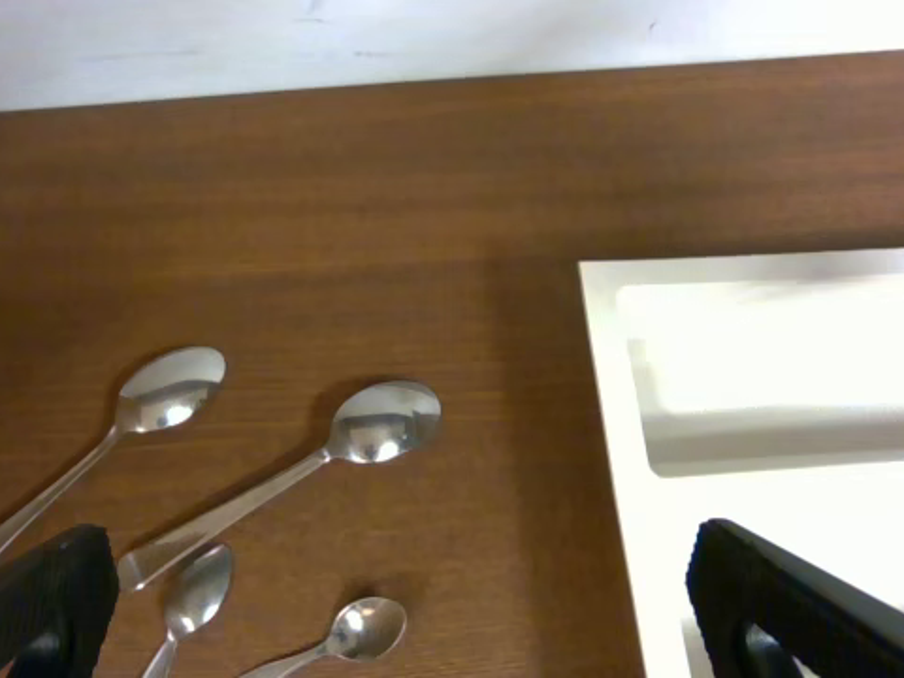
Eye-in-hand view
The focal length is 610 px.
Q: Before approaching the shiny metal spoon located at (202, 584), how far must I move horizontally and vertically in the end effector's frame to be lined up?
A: left by 10.2 centimeters, down by 17.2 centimeters
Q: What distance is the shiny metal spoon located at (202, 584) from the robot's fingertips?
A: 24.9 centimeters
